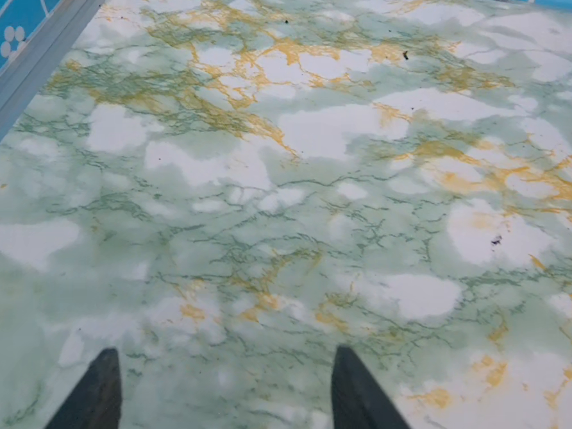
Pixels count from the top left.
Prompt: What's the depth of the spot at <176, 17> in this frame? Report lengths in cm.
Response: Roughly 34.8 cm from the viewpoint.

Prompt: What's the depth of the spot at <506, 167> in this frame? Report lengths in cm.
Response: Roughly 31.4 cm from the viewpoint.

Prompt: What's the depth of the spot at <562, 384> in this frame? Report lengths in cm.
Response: Roughly 24.9 cm from the viewpoint.

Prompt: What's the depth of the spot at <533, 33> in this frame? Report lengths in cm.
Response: Roughly 39.7 cm from the viewpoint.

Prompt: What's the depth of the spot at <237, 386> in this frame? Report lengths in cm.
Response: Roughly 22.1 cm from the viewpoint.

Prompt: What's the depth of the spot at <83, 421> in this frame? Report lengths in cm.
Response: Roughly 7.4 cm from the viewpoint.

